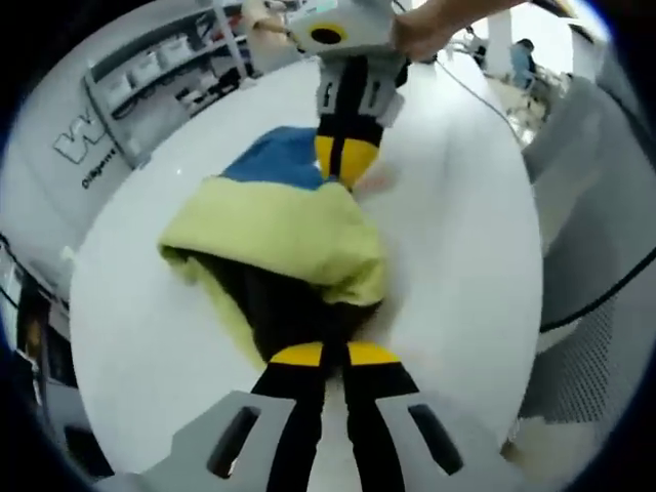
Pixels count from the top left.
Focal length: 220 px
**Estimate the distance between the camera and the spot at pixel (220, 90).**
163.9 cm.

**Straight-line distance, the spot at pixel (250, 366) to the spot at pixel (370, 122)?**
21.0 cm.

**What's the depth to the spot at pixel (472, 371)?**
10.1 cm.

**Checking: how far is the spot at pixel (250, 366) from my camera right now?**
13.0 cm.

